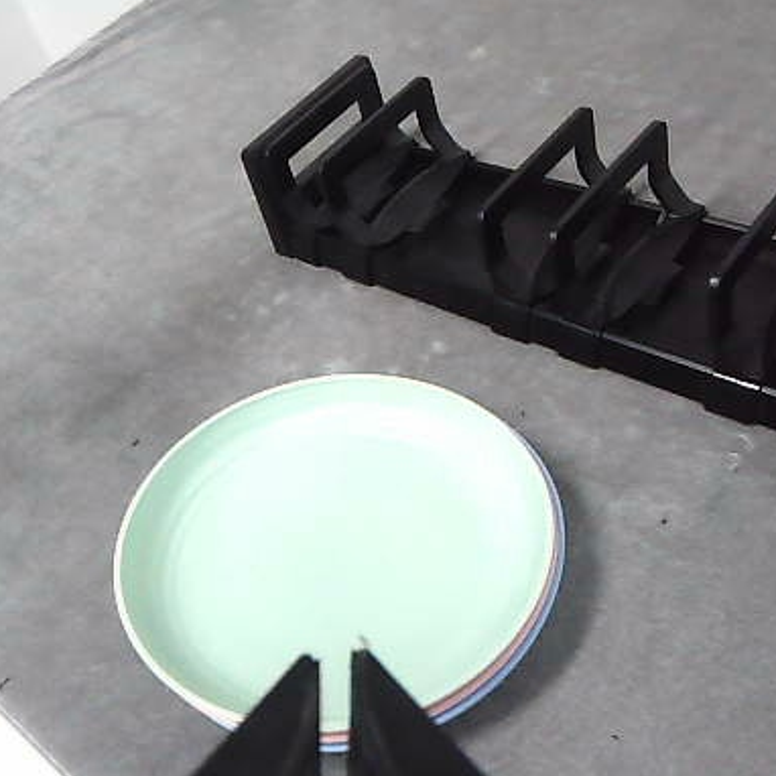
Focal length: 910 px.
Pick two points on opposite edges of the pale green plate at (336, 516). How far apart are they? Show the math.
Physical span ~ 20.5 cm
Opposite edges: (120, 613), (557, 502)
Span in the image = sqrt((557 - 120)**2 + (613 - 502)**2) = 451 px
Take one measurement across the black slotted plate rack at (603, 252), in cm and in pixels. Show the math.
Physical span ~ 12.7 cm
Opposite edges: (565, 357), (652, 122)
Span in the image = sqrt((652 - 565)**2 + (357 - 122)**2) = 251 px
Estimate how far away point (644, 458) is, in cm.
44.4
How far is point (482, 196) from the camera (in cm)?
57.5
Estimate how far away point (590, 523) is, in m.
0.430
